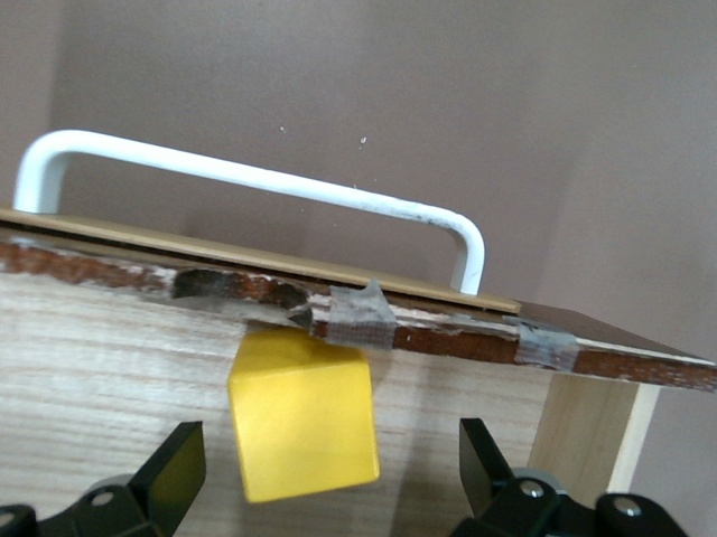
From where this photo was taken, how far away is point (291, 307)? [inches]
around 5.2 in

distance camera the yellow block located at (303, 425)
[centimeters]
around 14.0 cm

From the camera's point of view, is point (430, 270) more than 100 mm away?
yes

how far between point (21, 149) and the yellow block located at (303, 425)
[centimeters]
around 25.9 cm

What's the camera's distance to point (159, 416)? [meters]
around 0.185 m

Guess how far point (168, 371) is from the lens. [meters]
around 0.182 m

